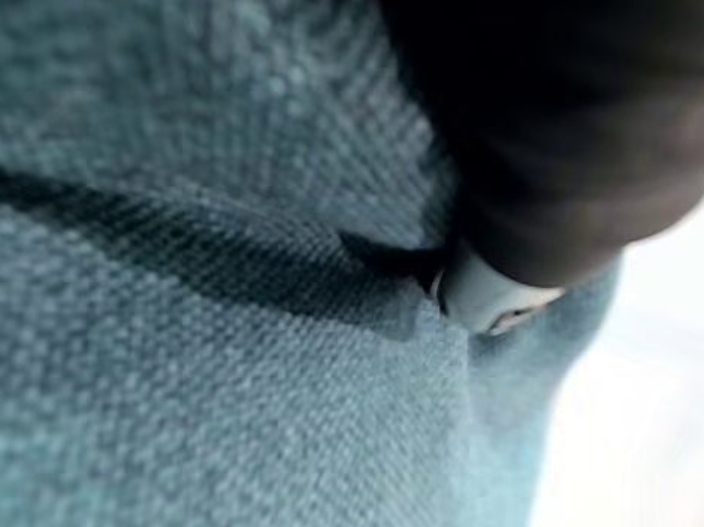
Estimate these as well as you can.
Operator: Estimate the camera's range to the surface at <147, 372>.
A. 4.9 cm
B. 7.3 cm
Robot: B
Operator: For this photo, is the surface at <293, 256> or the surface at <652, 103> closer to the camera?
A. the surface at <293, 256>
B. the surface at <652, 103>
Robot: B
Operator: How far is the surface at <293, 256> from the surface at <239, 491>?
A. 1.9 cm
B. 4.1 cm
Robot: B
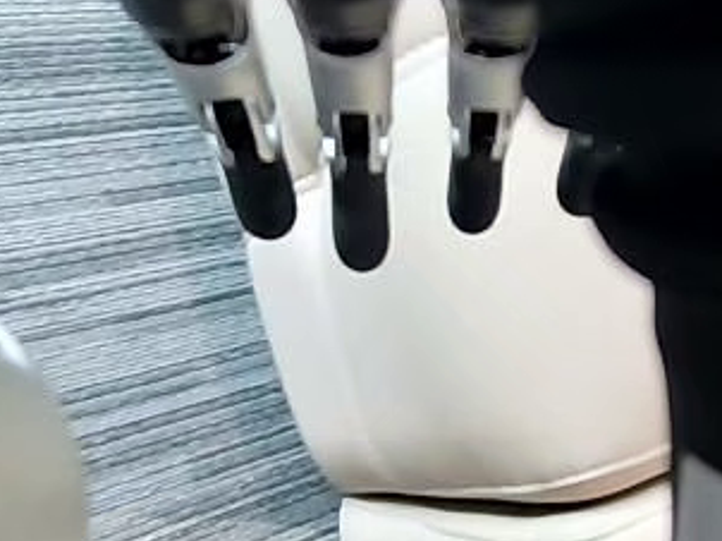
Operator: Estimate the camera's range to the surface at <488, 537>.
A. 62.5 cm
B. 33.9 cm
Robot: B
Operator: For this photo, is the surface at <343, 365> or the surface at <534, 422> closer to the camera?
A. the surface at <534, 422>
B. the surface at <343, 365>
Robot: A
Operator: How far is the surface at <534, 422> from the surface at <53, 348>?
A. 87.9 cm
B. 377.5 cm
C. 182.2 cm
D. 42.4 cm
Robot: D
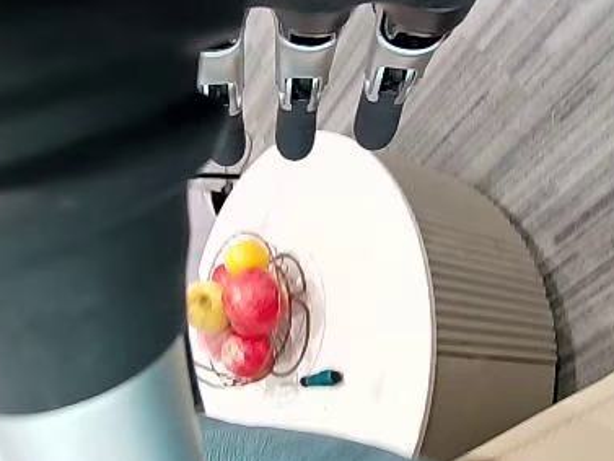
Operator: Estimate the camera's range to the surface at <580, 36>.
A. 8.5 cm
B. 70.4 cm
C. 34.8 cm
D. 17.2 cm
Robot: B
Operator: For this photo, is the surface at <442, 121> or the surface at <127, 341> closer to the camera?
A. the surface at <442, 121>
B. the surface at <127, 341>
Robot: B
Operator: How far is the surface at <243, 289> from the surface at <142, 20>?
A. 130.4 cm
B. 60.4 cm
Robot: B
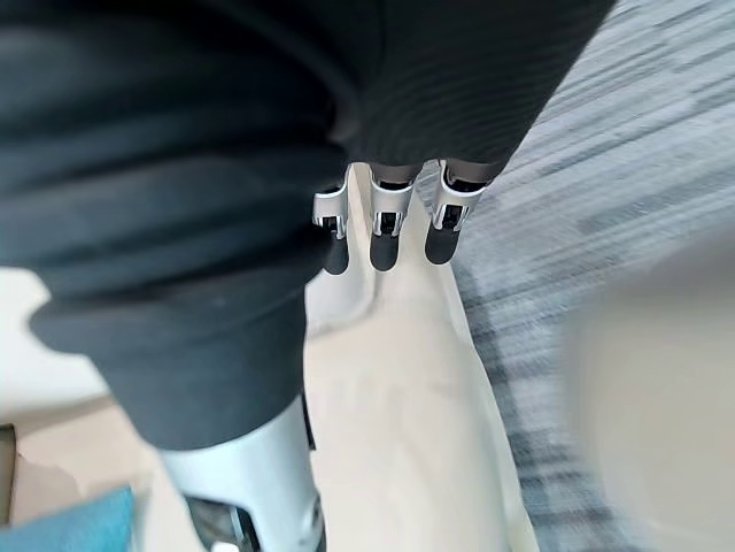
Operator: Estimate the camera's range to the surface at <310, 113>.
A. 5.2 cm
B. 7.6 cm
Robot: A
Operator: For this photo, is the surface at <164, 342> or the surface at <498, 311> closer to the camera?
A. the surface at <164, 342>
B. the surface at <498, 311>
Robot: A
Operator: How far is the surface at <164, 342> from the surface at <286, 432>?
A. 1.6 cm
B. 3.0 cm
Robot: B
